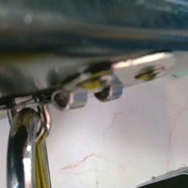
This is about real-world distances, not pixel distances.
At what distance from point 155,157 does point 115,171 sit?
0.261 ft

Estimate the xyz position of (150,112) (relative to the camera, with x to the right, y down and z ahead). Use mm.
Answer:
(54, 18, 309)

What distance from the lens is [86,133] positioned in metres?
0.203

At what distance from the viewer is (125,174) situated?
0.776 ft

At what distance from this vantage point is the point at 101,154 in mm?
213

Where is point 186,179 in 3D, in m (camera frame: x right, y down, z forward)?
(0.044, 0.041, 0.153)

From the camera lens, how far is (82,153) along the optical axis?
19.5cm

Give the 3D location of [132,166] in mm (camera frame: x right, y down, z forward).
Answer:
(30, 57, 250)

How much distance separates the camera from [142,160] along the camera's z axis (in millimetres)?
269

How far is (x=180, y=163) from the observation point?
0.352m

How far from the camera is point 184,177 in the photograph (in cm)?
15.4

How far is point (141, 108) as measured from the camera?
0.958ft

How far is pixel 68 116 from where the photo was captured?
0.192 metres

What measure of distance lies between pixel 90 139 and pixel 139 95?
0.104 m
